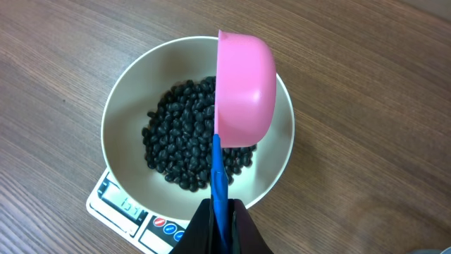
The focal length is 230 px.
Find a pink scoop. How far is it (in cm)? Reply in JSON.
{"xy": [244, 97], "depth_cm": 11.8}
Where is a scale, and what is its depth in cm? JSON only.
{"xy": [151, 232], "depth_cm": 25.4}
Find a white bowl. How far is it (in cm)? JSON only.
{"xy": [180, 61], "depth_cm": 23.6}
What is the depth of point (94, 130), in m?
0.307
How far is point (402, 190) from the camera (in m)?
0.273
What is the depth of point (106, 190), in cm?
26.7
